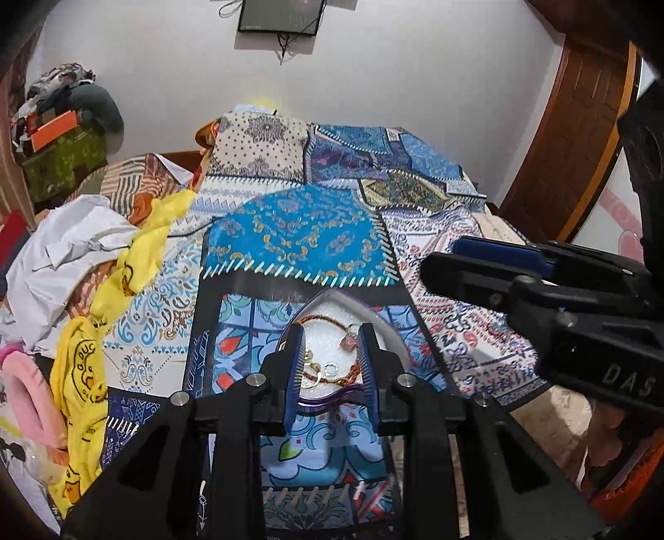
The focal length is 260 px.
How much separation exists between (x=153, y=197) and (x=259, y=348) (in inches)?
29.66

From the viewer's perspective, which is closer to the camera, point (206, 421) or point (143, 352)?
point (206, 421)

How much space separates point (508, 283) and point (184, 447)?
0.118 meters

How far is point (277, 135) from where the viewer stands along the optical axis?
537 millimetres

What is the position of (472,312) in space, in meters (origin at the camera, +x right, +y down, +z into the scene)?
(0.134, 0.043, 0.217)

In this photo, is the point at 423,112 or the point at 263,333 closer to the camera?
the point at 263,333

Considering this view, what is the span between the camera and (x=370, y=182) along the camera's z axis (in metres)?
0.499

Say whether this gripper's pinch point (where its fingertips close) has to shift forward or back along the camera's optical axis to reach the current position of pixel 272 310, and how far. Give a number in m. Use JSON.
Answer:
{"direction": "forward", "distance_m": 0.095}

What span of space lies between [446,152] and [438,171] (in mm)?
1154

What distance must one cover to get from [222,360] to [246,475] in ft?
0.518

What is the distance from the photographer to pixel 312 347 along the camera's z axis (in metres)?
0.187

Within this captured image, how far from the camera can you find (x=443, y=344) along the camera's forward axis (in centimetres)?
19.8

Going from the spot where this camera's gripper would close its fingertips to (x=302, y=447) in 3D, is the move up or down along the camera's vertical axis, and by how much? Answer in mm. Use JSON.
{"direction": "down", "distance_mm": 90}

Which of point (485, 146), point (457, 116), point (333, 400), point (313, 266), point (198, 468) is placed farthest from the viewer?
point (485, 146)

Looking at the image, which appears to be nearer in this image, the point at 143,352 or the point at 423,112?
the point at 143,352

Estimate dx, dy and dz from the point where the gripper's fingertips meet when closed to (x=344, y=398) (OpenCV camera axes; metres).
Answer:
(0.009, 0.064, 0.043)

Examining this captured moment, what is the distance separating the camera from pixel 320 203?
0.394 m

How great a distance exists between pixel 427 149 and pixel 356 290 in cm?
71.8

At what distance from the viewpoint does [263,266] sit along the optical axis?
0.813ft

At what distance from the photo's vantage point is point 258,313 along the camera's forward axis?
8.62 inches

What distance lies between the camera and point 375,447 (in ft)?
0.485

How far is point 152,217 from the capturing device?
1.361 ft

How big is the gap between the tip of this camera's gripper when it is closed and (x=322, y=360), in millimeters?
60

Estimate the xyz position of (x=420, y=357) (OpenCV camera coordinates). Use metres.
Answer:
(0.078, 0.081, 0.210)

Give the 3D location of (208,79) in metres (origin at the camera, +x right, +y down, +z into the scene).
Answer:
(-0.669, -1.009, 0.970)

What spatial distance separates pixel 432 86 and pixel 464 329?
5.412ft

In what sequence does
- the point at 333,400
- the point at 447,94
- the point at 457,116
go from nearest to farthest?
the point at 333,400 → the point at 447,94 → the point at 457,116
